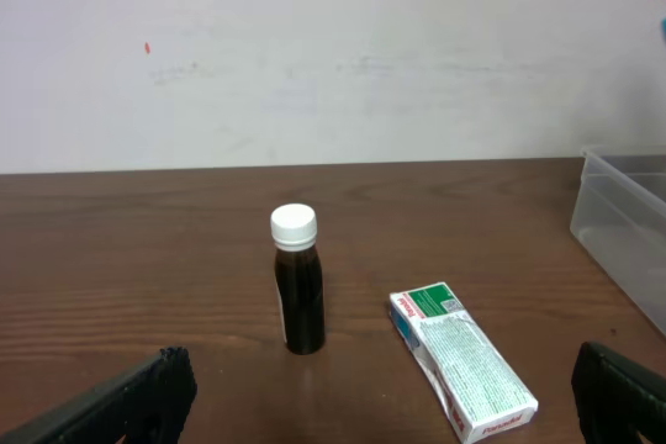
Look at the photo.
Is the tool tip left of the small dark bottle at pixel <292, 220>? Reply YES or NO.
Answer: NO
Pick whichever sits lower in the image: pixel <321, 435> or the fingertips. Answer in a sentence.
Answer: Pixel <321, 435> is lower in the image.
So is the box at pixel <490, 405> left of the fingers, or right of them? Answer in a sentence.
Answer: In this image, the box at pixel <490, 405> sits on the gripper's right.
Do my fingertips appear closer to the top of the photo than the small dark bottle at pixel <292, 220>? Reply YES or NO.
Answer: NO.
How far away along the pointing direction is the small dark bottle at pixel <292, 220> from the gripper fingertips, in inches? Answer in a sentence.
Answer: Along where the gripper points, the separation between its tips and the small dark bottle at pixel <292, 220> is 6.4 in.
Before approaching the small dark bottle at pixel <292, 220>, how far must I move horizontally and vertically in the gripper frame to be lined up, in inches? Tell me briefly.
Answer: Shift 2.0 in left and 1.6 in down.
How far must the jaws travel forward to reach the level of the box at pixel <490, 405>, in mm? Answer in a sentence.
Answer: Looking down the gripper's axis, the fingertips are behind the box at pixel <490, 405> by 97 mm.
